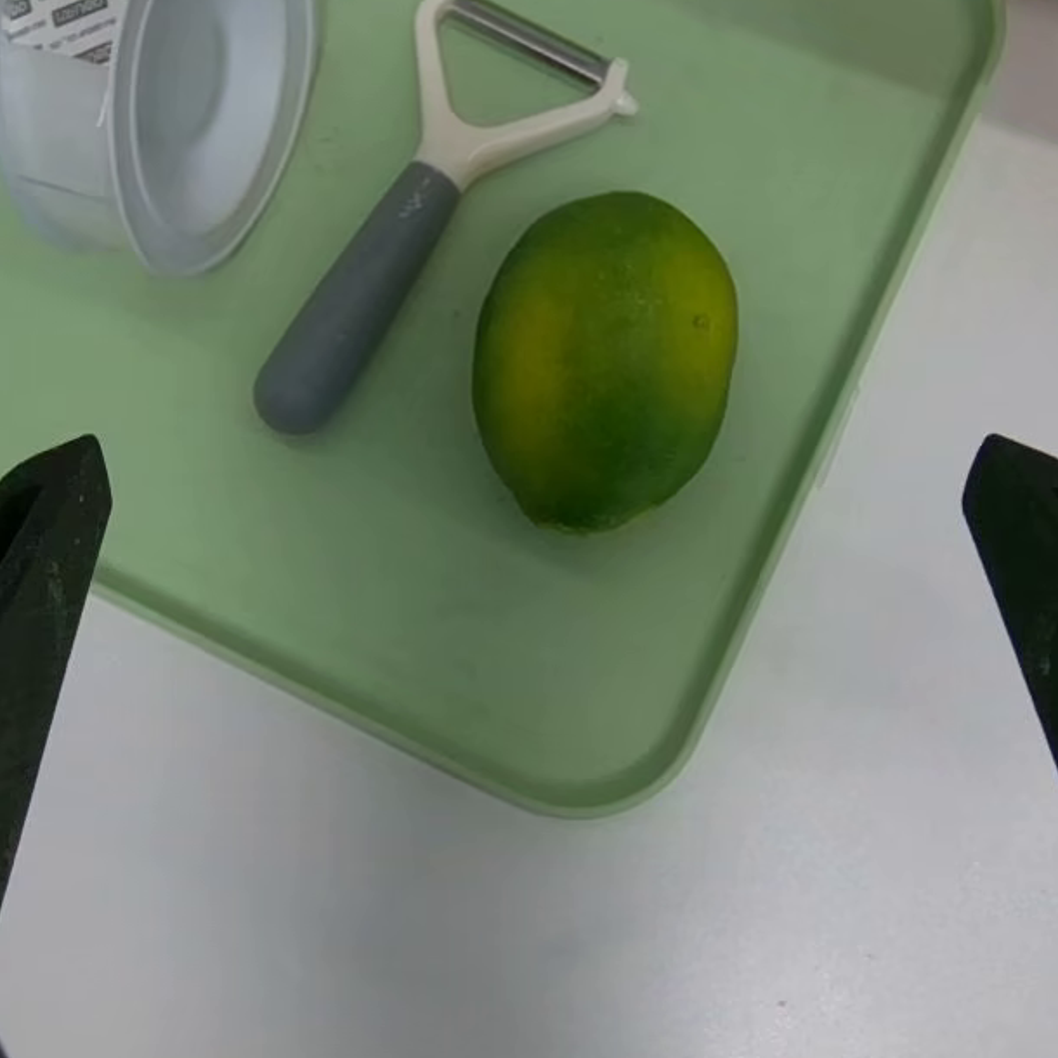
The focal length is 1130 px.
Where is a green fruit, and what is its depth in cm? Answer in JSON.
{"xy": [607, 313], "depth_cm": 25.4}
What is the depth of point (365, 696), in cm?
31.4
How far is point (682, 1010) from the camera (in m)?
0.291
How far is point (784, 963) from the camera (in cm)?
28.9
